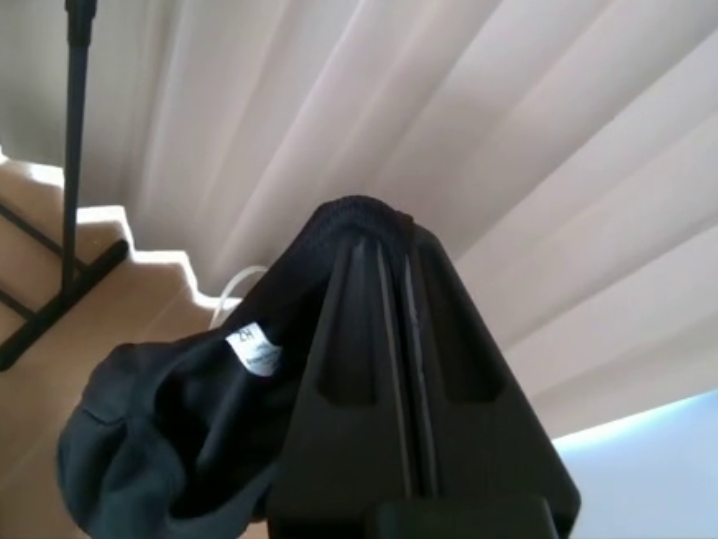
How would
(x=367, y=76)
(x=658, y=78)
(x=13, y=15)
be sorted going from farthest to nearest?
(x=13, y=15), (x=367, y=76), (x=658, y=78)

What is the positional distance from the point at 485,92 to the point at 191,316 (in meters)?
0.933

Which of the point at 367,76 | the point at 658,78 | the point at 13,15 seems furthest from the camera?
the point at 13,15

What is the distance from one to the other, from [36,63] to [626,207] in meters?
1.089

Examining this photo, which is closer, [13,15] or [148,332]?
[13,15]

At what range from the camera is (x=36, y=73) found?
1.050 m

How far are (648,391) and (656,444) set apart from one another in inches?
3.26

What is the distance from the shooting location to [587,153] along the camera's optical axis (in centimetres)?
65.5

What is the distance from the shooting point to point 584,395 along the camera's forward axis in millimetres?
952

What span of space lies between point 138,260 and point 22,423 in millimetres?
444

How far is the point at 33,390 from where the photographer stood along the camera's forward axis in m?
1.086

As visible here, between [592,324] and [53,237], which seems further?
[53,237]

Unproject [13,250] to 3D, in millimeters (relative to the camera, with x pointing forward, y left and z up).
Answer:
(1198, 789, 43)

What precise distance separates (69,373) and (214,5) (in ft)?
2.686

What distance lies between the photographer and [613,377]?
89.5 centimetres

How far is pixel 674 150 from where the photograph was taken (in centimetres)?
60.8

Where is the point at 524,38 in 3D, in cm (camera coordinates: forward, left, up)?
(59.4, -18.5, 25.8)

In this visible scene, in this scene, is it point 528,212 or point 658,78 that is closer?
point 658,78

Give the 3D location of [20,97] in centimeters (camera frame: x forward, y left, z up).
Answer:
(110.3, 71.7, 36.4)

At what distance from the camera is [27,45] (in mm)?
993

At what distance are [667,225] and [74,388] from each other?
112.3 centimetres

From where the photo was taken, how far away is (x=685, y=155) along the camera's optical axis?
606 mm

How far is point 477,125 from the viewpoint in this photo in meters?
0.698
